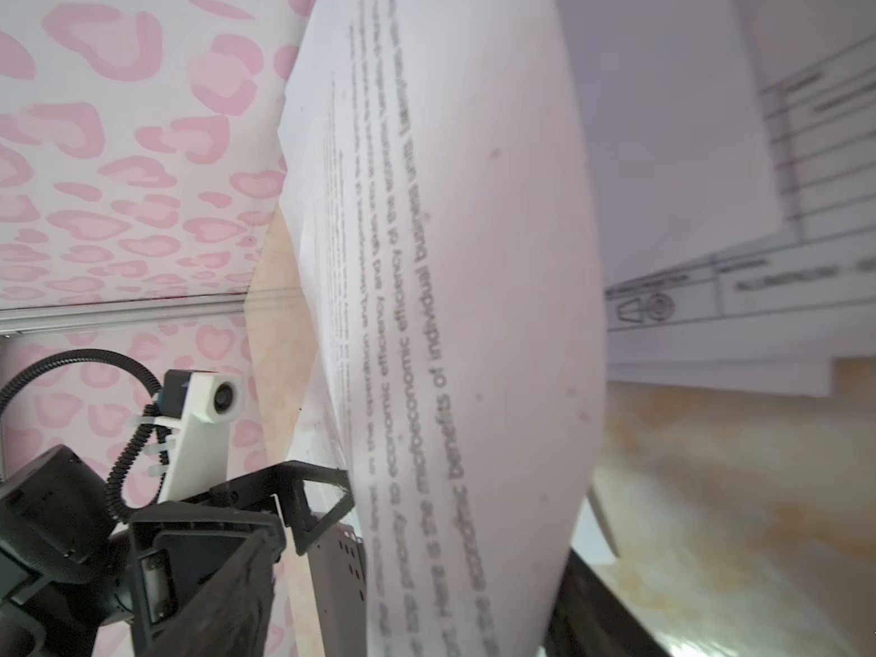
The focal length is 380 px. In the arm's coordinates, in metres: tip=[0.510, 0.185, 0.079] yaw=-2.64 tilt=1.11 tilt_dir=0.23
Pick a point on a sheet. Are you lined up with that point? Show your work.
Sheet: pixel (831, 289)
Spot straight below the gripper: (561, 482)
Error right in the image ≈ 0.049 m
Error up in the image ≈ 0.063 m
Image right, in the arm's axes = (cos(yaw), sin(yaw)) = (cos(-2.64), sin(-2.64)) = (-0.877, -0.481)
Image up, in the arm's axes = (-sin(yaw), cos(yaw)) = (0.481, -0.877)
Move = error right × image right + error up × image up = 0.049 × (-0.877, -0.481) + 0.063 × (0.481, -0.877) = (-0.013, -0.079) m
Goal = tip + move = (0.510, 0.185) + (-0.013, -0.079) = (0.497, 0.106) m
Distance to move = √((-0.013)² + (-0.079)²) = 0.080 m
Lined up (within 0.02 m)? 0.080 ≥ 0.02, so no
